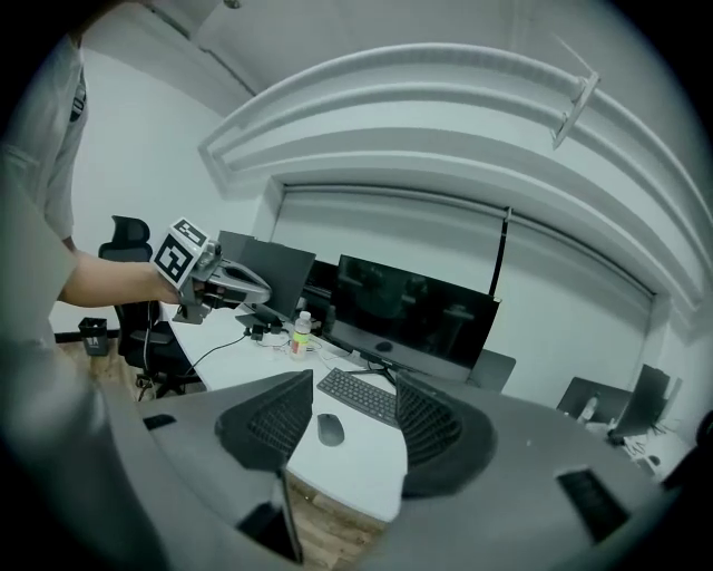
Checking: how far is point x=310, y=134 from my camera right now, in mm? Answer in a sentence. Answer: The camera is separated from point x=310, y=134 by 870 mm.
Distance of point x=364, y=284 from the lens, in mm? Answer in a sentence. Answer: Along the camera's viewing axis, point x=364, y=284 is 643 mm out.
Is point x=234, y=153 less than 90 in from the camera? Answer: yep
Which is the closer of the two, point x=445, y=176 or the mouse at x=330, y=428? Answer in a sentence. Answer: Point x=445, y=176 and the mouse at x=330, y=428 differ in depth, and the closer of them is the mouse at x=330, y=428.
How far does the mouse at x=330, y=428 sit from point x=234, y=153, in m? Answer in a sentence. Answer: Point x=234, y=153 and the mouse at x=330, y=428 are 2.12 m apart.
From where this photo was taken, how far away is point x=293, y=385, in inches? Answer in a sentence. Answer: The distance from the camera to point x=293, y=385 is 3 in.
